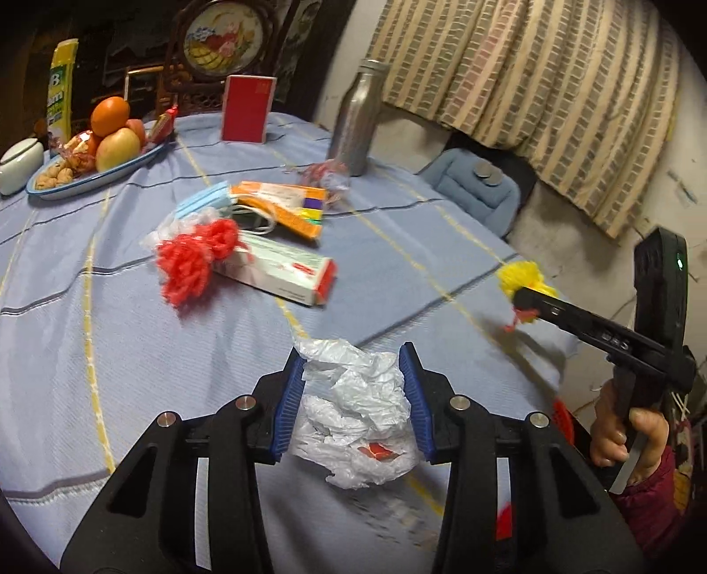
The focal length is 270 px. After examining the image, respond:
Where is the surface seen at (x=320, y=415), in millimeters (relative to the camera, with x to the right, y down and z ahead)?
(-13, 48, 90)

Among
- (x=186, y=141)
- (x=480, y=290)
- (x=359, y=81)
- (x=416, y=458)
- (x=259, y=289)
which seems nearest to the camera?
(x=416, y=458)

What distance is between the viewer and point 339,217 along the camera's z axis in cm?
32.8

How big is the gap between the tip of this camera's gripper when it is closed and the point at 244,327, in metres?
0.091

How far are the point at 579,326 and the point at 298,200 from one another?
29.5cm

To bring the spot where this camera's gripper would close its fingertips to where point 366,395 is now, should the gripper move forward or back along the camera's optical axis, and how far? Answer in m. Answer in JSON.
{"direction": "back", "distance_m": 0.039}

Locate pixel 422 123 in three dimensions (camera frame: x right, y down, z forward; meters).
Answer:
(0.339, -0.794, 1.161)

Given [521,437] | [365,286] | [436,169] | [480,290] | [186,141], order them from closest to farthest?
[521,437] < [365,286] < [480,290] < [186,141] < [436,169]

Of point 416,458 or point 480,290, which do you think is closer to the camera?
point 416,458

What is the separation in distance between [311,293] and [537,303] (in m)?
0.171

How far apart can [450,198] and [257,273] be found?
106.4 centimetres

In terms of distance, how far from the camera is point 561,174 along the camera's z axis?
70.9 cm

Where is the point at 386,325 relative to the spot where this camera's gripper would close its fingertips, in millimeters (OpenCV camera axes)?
(26, 0, 88)

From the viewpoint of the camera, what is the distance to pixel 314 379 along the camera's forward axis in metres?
0.105

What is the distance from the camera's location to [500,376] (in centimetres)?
20.4

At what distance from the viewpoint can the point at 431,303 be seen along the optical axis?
0.832ft

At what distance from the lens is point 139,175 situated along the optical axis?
0.915 ft

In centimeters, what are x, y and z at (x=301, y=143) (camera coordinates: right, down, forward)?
(-11.4, -29.9, 52.1)

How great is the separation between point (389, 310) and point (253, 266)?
0.119 m

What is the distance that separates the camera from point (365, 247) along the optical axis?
29.5cm

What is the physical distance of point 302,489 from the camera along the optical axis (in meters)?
0.111

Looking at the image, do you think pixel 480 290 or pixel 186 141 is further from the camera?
pixel 186 141

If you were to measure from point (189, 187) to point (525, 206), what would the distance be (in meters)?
1.148

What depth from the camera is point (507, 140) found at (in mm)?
840

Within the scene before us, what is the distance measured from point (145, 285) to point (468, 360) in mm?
276

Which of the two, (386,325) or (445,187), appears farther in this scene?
(445,187)

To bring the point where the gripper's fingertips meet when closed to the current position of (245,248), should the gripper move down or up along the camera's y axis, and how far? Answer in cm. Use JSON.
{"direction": "up", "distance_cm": 6.0}
